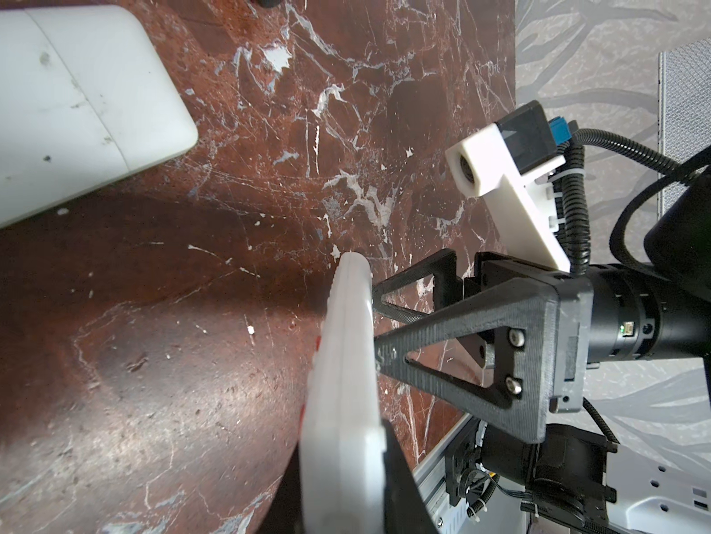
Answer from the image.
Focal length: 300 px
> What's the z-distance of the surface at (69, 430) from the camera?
roughly 11.7 cm
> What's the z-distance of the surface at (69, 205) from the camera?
roughly 11.6 cm
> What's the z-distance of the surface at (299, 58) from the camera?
roughly 20.1 cm
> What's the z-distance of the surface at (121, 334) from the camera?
roughly 12.9 cm
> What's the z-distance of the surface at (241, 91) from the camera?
roughly 17.0 cm
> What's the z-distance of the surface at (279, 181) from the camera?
roughly 19.0 cm
